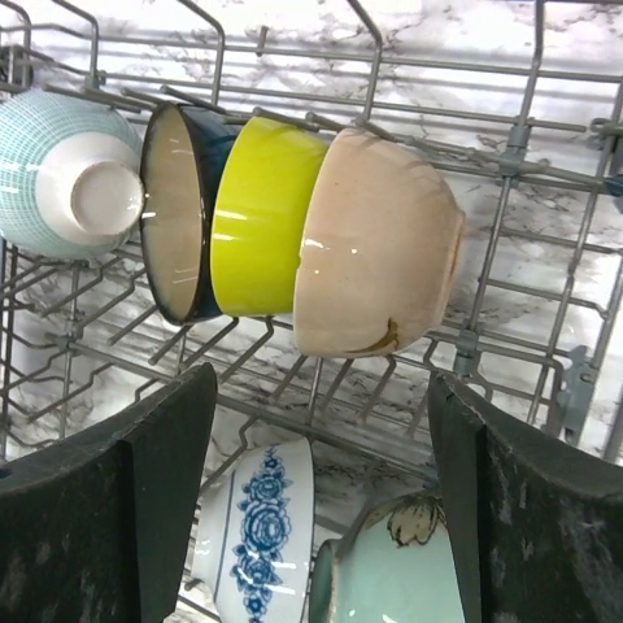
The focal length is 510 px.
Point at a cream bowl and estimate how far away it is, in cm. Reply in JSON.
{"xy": [384, 221], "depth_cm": 21.2}
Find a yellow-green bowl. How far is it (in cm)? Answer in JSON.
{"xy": [275, 161], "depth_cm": 24.3}
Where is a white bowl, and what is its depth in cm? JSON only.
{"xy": [252, 554], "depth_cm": 25.2}
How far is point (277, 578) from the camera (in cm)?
24.7
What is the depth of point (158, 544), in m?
0.105
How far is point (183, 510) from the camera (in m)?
0.121
